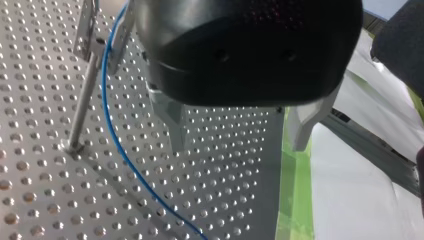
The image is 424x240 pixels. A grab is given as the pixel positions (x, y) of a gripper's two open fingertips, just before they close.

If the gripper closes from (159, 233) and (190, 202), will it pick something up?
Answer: No

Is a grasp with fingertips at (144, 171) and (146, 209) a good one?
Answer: No

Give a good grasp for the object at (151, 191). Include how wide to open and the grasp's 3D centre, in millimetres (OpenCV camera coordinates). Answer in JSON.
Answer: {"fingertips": [[113, 187], [143, 154]], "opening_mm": 48, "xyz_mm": [-82, 39, 290]}

